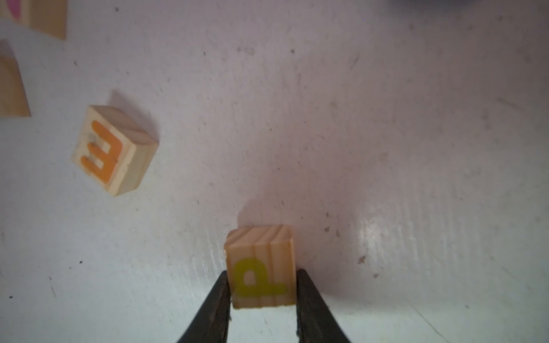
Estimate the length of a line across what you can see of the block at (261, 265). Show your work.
True size ≈ 2.9 cm
Endpoints: (227, 269), (294, 263)
Apparent size = √((294 - 227)² + (269 - 263)²) = 67 px
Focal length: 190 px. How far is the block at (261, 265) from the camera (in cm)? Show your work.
Distance = focal length × true size / apparent size = 190 × 2.9 / 67 = 8.2 cm
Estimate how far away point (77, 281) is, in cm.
13.7
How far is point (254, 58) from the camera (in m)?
0.082
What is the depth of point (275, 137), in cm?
8.8
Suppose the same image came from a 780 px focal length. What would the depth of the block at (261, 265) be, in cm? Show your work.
Distance = focal length × true size / apparent size = 780 × 2.9 / 67 = 33.8 cm
